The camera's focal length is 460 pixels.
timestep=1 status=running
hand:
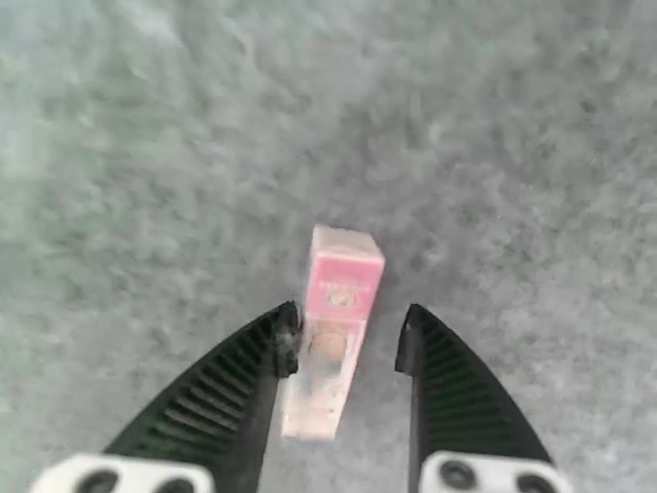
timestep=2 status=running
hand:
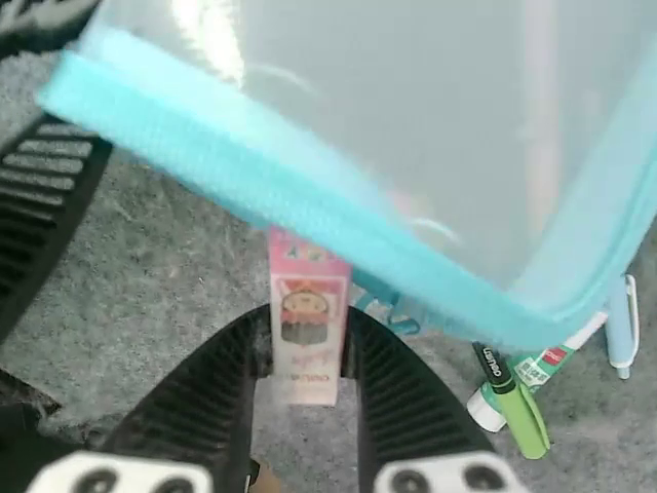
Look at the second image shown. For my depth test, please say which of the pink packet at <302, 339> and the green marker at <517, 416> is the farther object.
the green marker

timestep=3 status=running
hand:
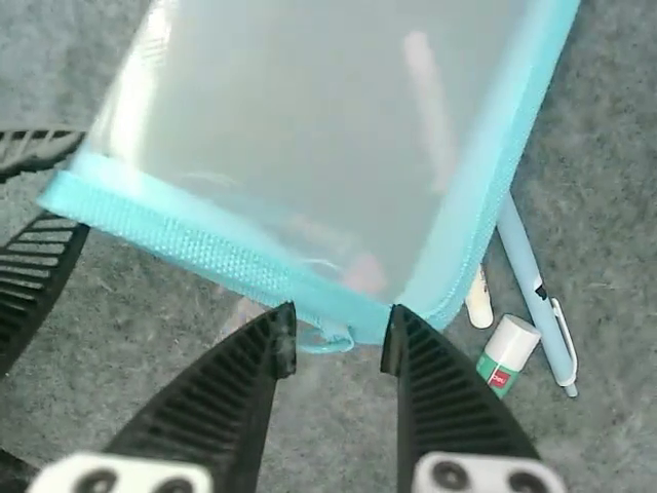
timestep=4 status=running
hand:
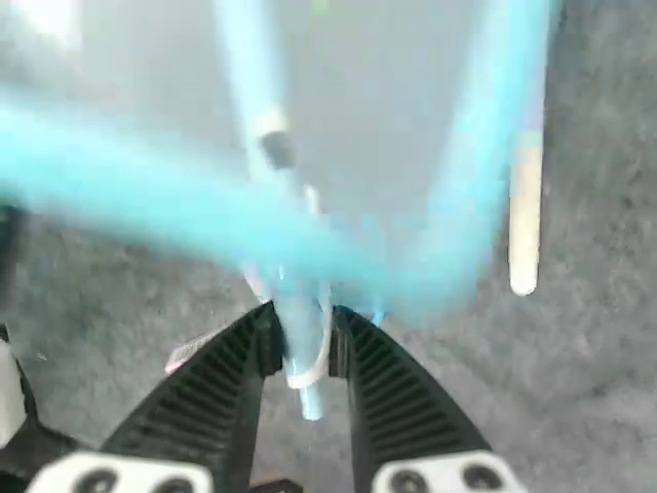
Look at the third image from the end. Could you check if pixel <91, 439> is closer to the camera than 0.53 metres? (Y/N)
Y

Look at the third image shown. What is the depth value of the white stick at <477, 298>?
0.229 metres

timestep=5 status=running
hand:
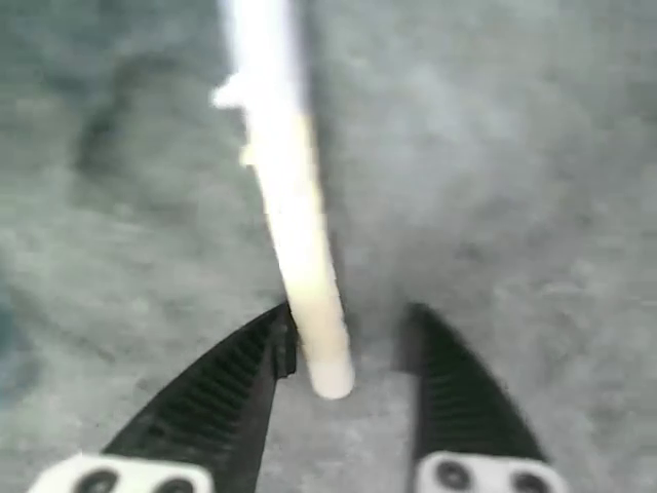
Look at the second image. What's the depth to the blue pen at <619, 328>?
0.214 metres

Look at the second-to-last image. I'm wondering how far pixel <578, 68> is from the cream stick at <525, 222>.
0.063 metres

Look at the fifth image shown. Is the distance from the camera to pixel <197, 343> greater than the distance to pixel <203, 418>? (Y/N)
Y

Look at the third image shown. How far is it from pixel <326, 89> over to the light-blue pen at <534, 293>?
0.139 metres

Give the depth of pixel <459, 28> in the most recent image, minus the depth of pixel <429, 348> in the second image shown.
-0.135 metres

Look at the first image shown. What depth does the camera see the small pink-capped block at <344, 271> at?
0.102 metres

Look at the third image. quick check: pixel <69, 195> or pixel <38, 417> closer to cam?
pixel <69, 195>

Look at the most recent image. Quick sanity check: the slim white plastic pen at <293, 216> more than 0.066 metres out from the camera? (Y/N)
Y

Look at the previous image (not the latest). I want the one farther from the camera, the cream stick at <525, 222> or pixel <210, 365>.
the cream stick at <525, 222>

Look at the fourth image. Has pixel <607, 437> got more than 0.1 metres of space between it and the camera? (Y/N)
Y

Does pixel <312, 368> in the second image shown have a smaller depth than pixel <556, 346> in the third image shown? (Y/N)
Y

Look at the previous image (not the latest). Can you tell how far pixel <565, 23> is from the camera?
0.175 metres

